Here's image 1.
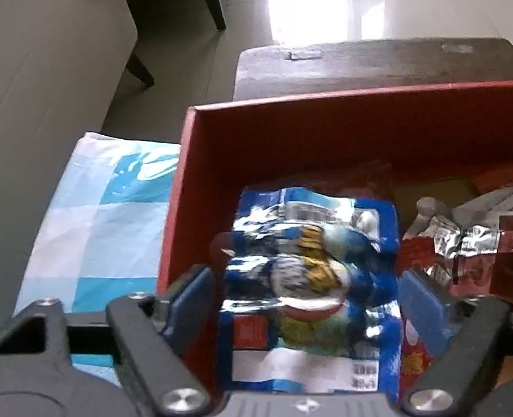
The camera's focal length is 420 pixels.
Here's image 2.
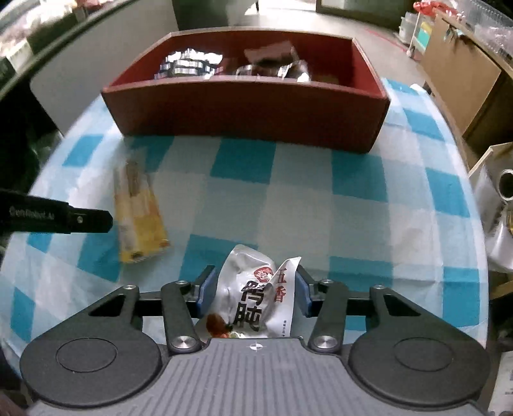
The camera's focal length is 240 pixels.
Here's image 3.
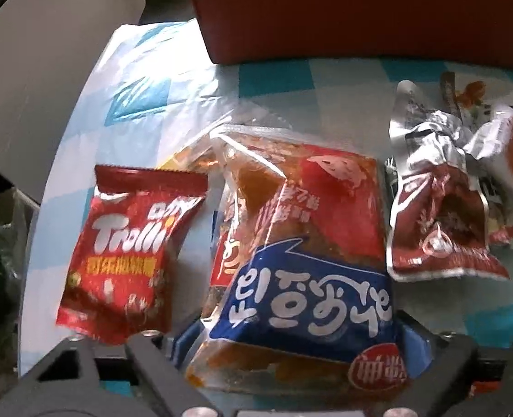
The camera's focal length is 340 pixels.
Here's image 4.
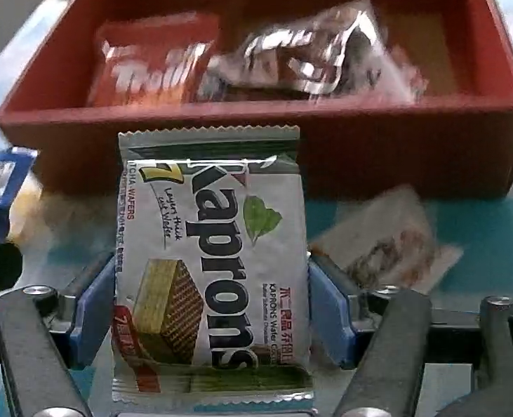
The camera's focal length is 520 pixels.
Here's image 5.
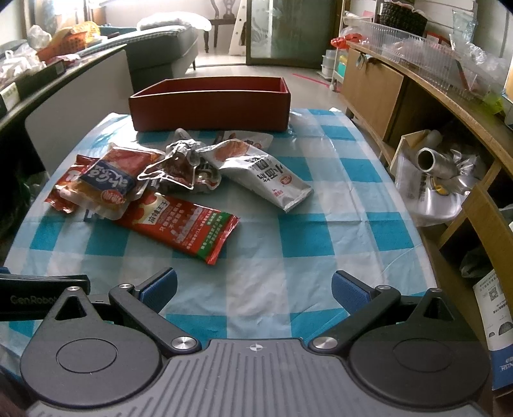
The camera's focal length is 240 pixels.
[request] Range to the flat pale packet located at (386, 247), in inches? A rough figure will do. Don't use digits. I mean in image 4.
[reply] Ten inches.
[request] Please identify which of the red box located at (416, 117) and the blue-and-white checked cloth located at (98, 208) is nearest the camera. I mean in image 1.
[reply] The red box.
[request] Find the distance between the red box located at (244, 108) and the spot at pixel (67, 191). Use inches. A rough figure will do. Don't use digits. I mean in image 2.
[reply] Nine inches.
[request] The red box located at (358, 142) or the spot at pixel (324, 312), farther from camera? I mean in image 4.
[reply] The red box located at (358, 142).
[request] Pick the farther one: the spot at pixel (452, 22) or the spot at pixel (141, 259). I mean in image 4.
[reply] The spot at pixel (452, 22).
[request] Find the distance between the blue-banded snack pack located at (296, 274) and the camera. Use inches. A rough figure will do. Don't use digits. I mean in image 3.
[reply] Four inches.
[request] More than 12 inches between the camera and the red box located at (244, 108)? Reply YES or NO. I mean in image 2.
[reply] NO.
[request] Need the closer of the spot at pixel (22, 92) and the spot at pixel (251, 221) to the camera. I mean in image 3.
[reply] The spot at pixel (251, 221).
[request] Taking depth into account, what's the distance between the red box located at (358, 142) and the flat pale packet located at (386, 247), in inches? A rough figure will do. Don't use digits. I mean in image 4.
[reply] Two inches.
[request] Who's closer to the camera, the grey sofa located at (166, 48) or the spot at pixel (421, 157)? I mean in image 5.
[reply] The spot at pixel (421, 157).
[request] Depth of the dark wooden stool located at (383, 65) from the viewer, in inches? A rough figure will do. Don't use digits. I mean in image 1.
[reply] Fourteen inches.
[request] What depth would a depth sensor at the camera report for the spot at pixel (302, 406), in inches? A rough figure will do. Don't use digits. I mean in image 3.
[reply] Four inches.
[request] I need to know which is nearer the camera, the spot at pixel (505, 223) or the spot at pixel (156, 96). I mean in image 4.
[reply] The spot at pixel (505, 223).
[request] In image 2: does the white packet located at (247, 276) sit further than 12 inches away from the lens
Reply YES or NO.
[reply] NO.
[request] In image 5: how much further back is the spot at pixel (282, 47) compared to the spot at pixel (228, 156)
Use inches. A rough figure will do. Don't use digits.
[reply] Fifty-three inches.
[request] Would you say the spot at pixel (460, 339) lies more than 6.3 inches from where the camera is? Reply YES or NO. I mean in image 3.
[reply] NO.
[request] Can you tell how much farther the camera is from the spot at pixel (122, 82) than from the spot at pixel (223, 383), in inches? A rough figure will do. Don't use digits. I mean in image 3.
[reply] Seven inches.
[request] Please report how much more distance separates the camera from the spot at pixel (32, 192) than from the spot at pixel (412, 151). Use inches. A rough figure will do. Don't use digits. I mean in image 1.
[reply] Seven inches.
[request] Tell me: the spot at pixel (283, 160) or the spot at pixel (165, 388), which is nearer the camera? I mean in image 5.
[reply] The spot at pixel (165, 388).
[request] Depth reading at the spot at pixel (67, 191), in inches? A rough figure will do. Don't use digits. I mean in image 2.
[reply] Eight inches.
